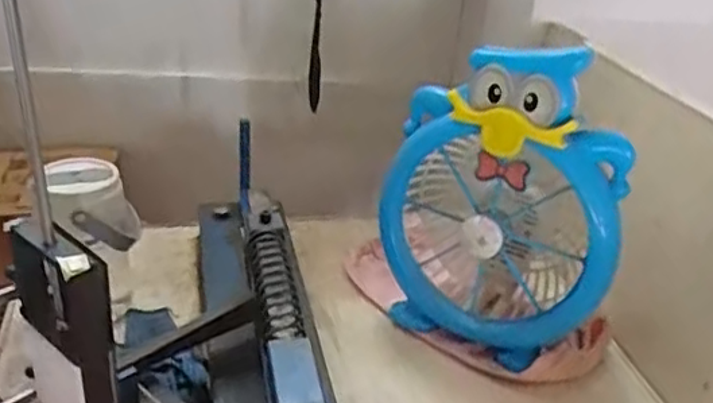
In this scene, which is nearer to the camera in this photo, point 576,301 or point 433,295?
point 576,301

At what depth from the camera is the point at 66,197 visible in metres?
0.678

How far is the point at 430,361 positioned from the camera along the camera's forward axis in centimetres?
73.1

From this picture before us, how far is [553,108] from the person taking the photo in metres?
0.636

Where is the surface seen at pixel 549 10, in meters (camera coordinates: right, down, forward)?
(0.247, -0.246, 0.963)

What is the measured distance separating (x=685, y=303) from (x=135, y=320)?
53.8 cm

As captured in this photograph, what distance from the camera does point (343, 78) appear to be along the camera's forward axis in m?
1.171

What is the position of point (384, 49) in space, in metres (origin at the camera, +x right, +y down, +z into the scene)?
(0.043, -0.231, 1.135)

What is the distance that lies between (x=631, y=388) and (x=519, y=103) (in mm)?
315

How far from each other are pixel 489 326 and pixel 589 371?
0.106 m

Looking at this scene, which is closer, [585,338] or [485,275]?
[585,338]

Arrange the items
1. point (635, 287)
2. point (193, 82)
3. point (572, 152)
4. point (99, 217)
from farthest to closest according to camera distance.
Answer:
1. point (193, 82)
2. point (635, 287)
3. point (99, 217)
4. point (572, 152)

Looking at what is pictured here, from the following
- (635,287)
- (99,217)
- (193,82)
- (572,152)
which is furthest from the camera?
(193,82)

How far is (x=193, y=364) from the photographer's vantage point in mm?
686

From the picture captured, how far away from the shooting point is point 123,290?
0.778m

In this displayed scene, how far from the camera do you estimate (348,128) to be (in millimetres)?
1323

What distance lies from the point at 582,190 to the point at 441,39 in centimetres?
60.3

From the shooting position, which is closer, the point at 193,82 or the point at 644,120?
the point at 644,120

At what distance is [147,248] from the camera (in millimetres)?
880

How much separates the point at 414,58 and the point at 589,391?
2.132 ft

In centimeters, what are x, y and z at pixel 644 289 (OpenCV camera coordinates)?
(29.3, 8.9, 76.3)

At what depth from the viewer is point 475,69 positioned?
25.85 inches

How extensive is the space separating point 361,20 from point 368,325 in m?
0.459
